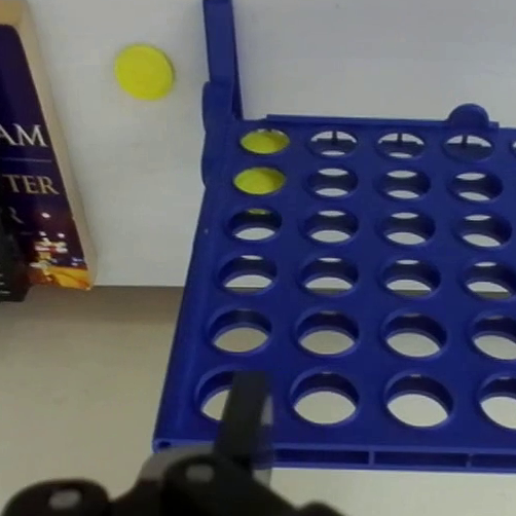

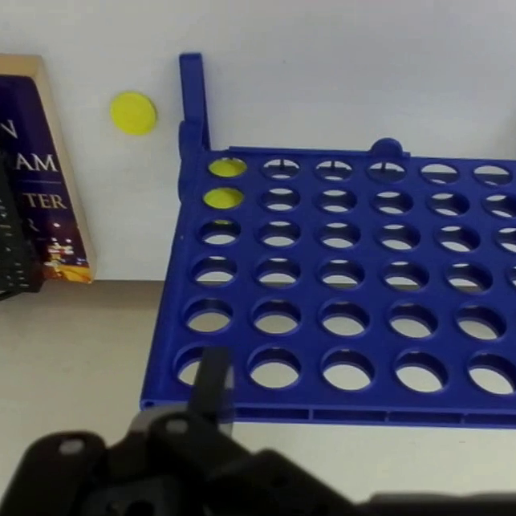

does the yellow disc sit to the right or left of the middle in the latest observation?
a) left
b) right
a

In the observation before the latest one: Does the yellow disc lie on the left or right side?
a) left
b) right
a

